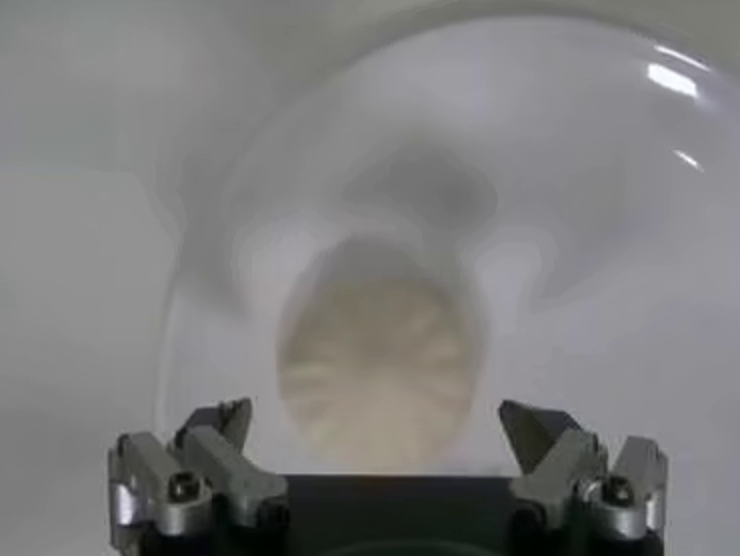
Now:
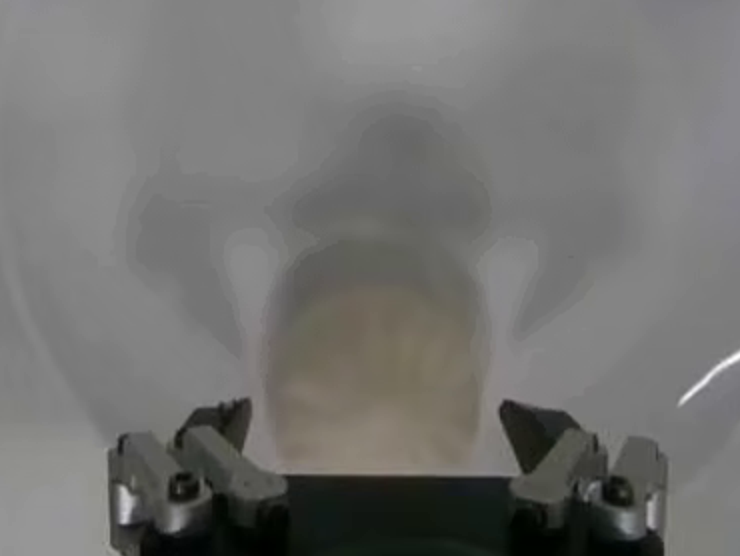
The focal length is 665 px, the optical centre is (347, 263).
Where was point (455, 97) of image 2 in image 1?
[565, 336]
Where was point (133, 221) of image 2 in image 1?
[270, 437]
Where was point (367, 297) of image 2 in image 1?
hidden
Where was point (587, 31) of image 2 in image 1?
[687, 280]
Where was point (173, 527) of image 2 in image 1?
on the gripper
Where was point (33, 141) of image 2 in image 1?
[191, 363]
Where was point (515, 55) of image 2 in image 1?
[621, 300]
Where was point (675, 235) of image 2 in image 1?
out of view
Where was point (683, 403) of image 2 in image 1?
out of view
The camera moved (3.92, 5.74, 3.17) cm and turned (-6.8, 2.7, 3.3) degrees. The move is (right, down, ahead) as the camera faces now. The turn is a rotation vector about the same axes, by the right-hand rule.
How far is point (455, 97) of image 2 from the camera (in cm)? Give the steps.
Match in image 1: (565, 336)
Lens distortion: small
Corrected for the turn = (565, 336) rotated by (6.8, -2.7, -3.3) degrees = (531, 245)
Shift in y = 245 − 97 = 148 px
Pixels from centre = 245 − 263 = -18 px
Depth = (focal length × move down − pixels from centre × move ahead) / shift = (665 × 5.74 − (-18) × 3.17) / 148 = (3817.1 − (-57.06)) / 148 = 3874.16 / 148 = 26.2 cm
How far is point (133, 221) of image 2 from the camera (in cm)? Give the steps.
Match in image 1: (270, 437)
Lens distortion: small
Corrected for the turn = (270, 437) rotated by (6.8, -2.7, -3.3) degrees = (248, 361)
Shift in y = 361 − 221 = 140 px
Pixels from centre = 361 − 263 = 98 px
Depth = (focal length × move down − pixels from centre × move ahead) / shift = (665 × 5.74 − 98 × 3.17) / 140 = (3817.1 − 310.66) / 140 = 3506.44 / 140 = 25.0 cm
